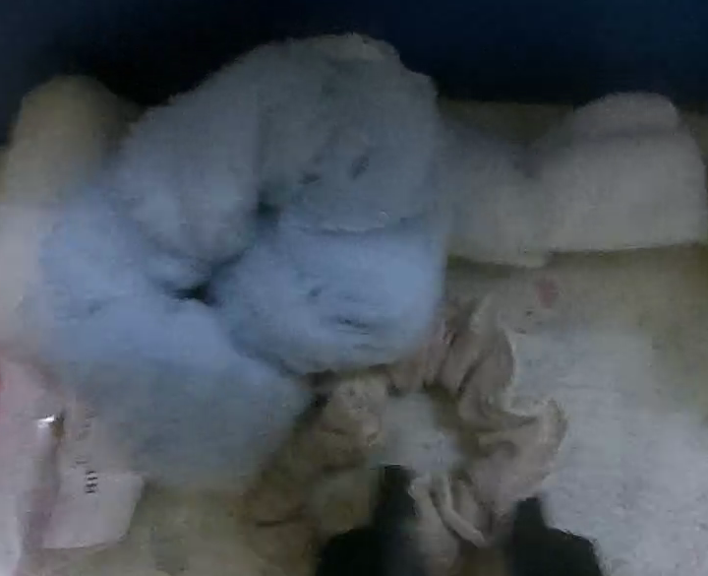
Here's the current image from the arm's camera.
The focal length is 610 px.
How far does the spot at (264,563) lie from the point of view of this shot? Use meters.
Around 0.124 meters.
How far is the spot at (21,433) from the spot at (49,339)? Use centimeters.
Around 7.1 centimeters.
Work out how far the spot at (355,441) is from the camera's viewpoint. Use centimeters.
Around 11.8 centimeters.
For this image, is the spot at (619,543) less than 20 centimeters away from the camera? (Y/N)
Y.
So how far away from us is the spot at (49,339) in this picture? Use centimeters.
Around 10.7 centimeters.
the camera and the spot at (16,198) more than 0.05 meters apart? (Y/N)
Y.
